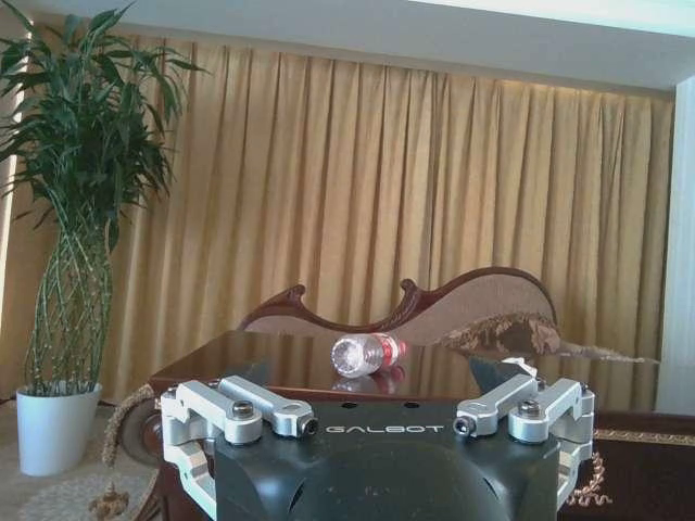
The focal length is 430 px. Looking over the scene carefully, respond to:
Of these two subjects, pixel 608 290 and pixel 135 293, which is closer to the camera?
pixel 135 293

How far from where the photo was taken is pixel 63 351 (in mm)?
2084

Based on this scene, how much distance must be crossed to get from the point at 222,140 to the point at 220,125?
0.323 feet

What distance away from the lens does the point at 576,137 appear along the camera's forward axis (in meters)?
2.921

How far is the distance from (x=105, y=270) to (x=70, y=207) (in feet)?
1.060

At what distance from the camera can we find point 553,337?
196.5 cm

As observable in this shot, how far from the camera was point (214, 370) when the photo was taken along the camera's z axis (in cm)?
61.7

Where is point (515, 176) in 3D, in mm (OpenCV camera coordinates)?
(1115, -605, 2877)

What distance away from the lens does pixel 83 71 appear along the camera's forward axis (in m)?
1.936

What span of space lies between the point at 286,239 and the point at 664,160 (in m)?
2.657

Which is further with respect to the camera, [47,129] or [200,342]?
[200,342]

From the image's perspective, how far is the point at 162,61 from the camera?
2.598 m

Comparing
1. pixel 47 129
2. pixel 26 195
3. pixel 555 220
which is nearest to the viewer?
pixel 47 129

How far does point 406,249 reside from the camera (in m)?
2.751

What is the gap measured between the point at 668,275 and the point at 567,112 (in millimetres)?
1255

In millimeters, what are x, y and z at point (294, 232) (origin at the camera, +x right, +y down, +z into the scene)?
(-354, -212, 2743)

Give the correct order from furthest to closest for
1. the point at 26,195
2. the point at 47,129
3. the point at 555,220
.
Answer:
the point at 555,220
the point at 26,195
the point at 47,129

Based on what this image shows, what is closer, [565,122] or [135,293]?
[135,293]

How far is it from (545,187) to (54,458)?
10.319ft

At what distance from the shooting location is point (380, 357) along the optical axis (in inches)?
26.12

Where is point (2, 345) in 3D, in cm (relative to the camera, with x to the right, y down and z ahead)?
(-208.3, 47.9, 253.3)

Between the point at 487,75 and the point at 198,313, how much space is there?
8.097 ft

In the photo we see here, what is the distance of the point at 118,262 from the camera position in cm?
263.5
